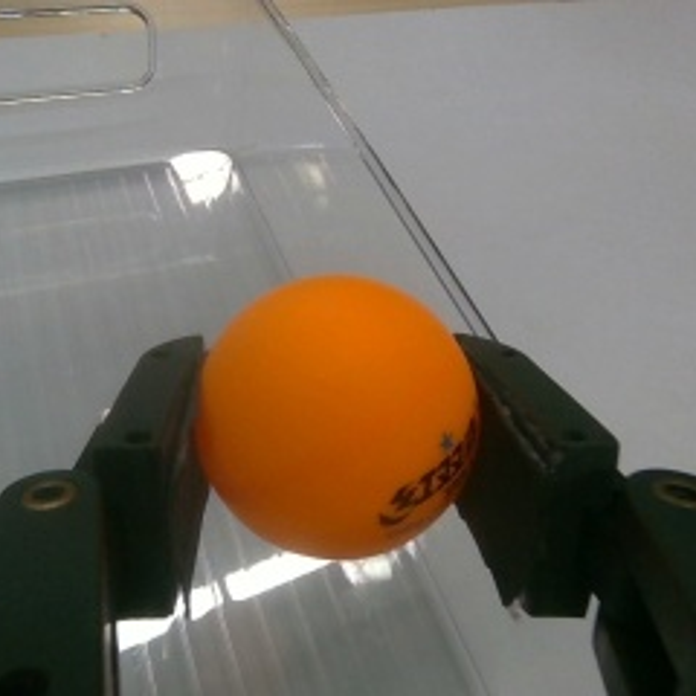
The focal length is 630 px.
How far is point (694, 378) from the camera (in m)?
0.23
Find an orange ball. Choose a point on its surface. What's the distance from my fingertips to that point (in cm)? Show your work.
Where the fingertips would meet: pixel (324, 384), depth ~ 11.2 cm
Orange ball: pixel (337, 427), depth ~ 6.6 cm
Ahead = object depth - fingertip depth = 6.6 - 11.2 = -4.6 cm
Right of the fingertips ~ -0.3 cm
Down from the fingertips ~ 0.2 cm
Distance = sqrt(ahead**2 + right**2 + down**2) = sqrt((-4.6)**2 + (-0.3)**2 + 0.2**2) = 4.6 cm
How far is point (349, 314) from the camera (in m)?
0.07
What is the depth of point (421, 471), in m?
0.07
